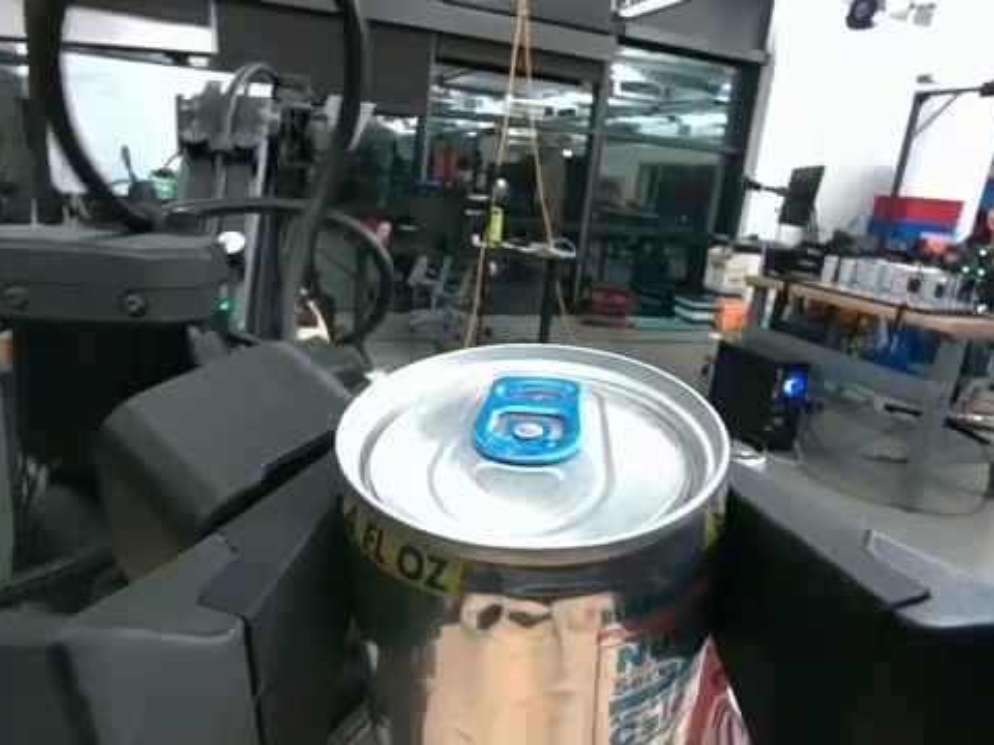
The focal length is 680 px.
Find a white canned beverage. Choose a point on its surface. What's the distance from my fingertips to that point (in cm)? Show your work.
Where the fingertips would meet: pixel (537, 480), depth ≈ 10.9 cm
White canned beverage: pixel (533, 454), depth ≈ 8.5 cm
Forward = object depth - fingertip depth = 8.5 - 10.9 = -2.4 cm
Right of the fingertips ≈ -0.3 cm
Down from the fingertips ≈ -0.7 cm
Straight-line distance = √(forward² + right² + down²) = √((-2.4)² + (-0.3)² + (-0.7)²) = 2.5 cm
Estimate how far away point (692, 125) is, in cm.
515.0
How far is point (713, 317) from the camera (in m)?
5.298
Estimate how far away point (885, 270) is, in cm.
305.0
